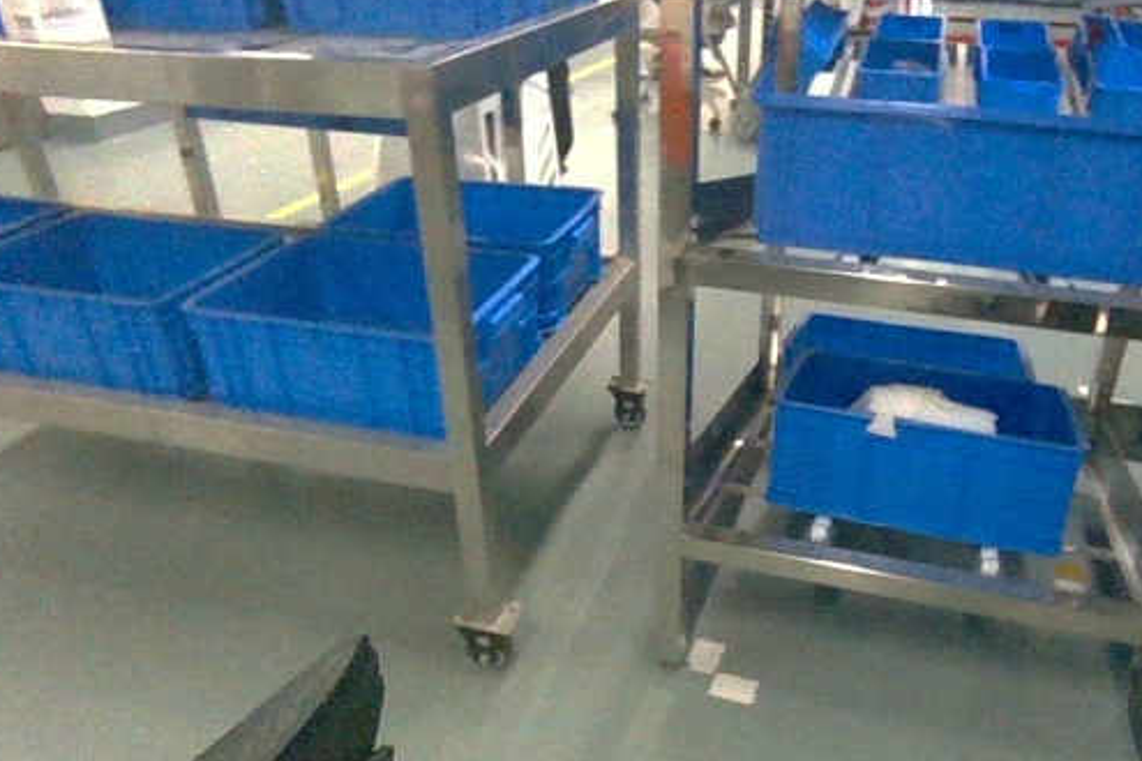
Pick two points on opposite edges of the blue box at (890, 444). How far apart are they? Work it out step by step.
Actual size ≈ 40.6 cm
Endpoints: (777, 425), (1075, 475)
Apparent size = √((1075 - 777)² + (475 - 425)²) = 302 px
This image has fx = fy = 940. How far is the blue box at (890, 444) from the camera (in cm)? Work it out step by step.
Depth = focal length · actual size / apparent size = 940 · 40.6 / 302 = 126.4 cm
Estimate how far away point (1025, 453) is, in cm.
125.2
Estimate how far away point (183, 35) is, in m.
1.258
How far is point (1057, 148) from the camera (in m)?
1.014
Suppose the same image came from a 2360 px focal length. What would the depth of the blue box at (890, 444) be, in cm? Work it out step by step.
Depth = focal length · actual size / apparent size = 2360 · 40.6 / 302 = 317.3 cm
